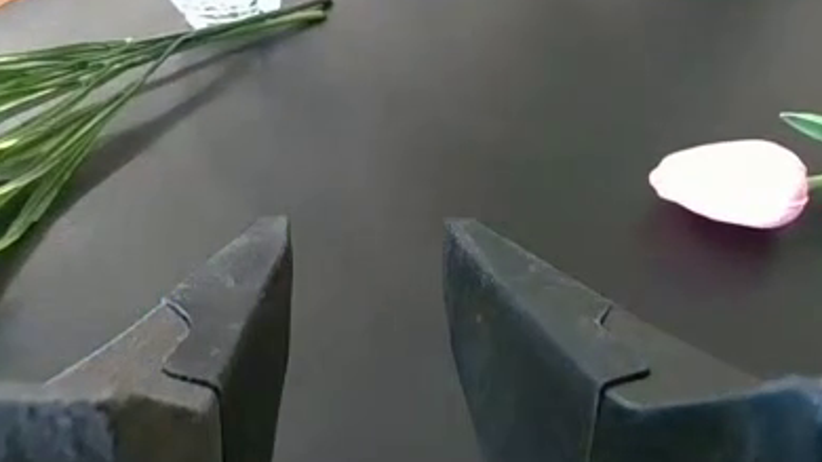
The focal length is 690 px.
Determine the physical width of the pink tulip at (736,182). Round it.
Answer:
0.03 m.
